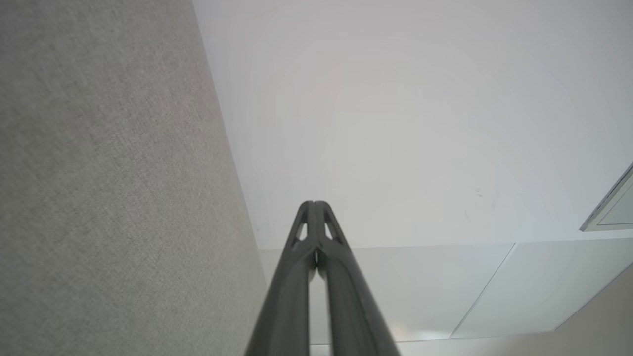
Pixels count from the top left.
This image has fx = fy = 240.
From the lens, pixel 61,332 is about 0.119 m away.
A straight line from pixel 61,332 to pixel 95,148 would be 0.103 m long.
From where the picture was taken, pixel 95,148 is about 0.144 m away.
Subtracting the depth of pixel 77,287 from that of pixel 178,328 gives 0.082 m.
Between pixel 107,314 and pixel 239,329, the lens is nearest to pixel 107,314.
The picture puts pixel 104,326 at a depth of 0.143 m.
